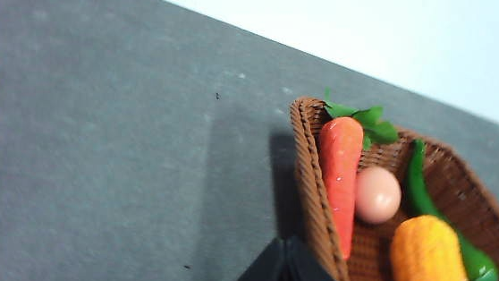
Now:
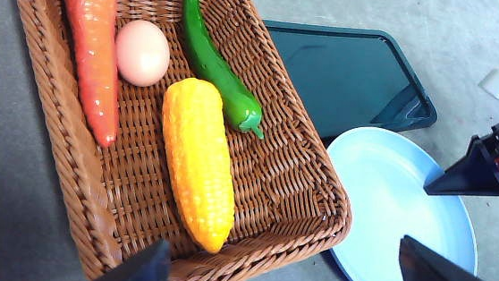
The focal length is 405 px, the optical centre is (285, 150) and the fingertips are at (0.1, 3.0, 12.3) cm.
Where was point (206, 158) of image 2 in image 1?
out of view
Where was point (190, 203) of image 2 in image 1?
out of view
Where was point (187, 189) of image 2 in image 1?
out of view
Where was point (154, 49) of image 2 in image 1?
[388, 191]
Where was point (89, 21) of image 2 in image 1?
[341, 156]
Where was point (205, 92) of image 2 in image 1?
[444, 230]
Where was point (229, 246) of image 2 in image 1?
out of view
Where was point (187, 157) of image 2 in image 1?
out of view
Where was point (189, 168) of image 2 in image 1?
out of view
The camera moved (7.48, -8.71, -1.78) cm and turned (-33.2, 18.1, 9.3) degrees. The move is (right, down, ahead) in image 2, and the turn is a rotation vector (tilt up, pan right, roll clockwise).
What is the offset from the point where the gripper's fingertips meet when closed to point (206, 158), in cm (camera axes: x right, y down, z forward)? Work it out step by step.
In image 1: out of view, so can't triangulate
Depth ≈ 29.3 cm
Right of the camera = (x − centre x) × depth / focal length = (206 − 285) × 29.3 / 405 = -5.7 cm
Down from the camera = (y − centre y) × depth / focal length = (158 − 150) × 29.3 / 405 = 0.6 cm
From the fingertips = (right, down, depth) − fingertips = (-5.7, 0.6, 29.3) − (0.1, 3.0, 12.3) = (-5.8, -2.4, 17.0) cm
Would the fingertips close on that exact spot? no
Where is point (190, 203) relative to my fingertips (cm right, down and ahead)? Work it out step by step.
In image 1: out of view, so can't triangulate
Depth ≈ 28.3 cm
Right of the camera = (x − centre x) × depth / focal length = (190 − 285) × 28.3 / 405 = -6.6 cm
Down from the camera = (y − centre y) × depth / focal length = (203 − 150) × 28.3 / 405 = 3.7 cm
From the fingertips = (right, down, depth) − fingertips = (-6.6, 3.7, 28.3) − (0.1, 3.0, 12.3) = (-6.7, 0.7, 16.0) cm
Would the fingertips close on that exact spot? no
